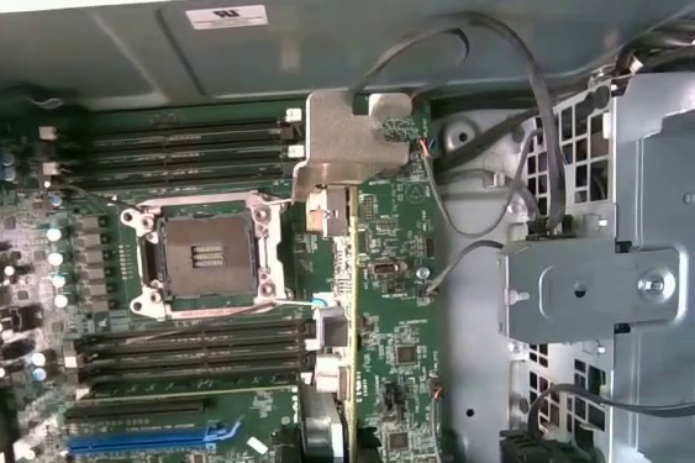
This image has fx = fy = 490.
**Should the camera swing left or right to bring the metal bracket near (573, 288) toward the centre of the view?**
Right

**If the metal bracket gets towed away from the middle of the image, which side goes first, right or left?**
Right

